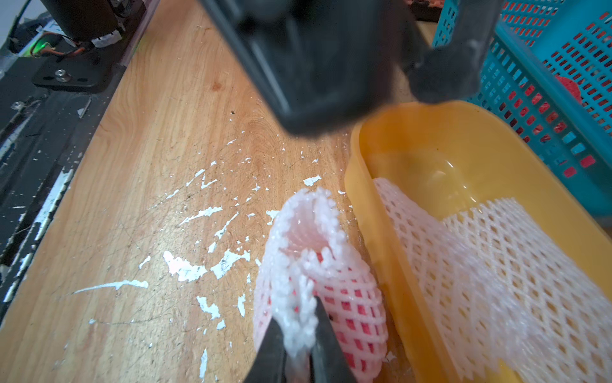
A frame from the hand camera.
The yellow tray @ (445,150) is on the left or the right of the end effector? right
Is the yellow tray @ (445,150) still farther away than 100 millimetres along the line the tool tip is pointing? Answer yes or no. yes
The gripper must shift which way to line up with the blue basket @ (511,83), left or right? right
